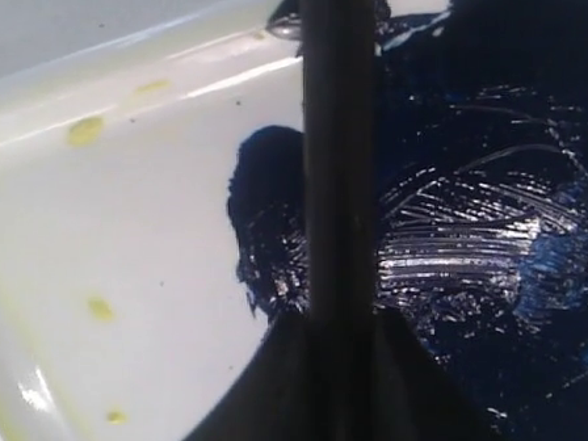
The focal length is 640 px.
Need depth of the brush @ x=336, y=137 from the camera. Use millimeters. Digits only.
92
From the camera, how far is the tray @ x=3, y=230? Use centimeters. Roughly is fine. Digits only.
16
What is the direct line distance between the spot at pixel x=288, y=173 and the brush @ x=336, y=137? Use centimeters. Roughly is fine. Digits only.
6
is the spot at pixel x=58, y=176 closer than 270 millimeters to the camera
yes
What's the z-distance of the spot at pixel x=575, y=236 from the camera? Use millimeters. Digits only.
148
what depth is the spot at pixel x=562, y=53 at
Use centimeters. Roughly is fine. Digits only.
13
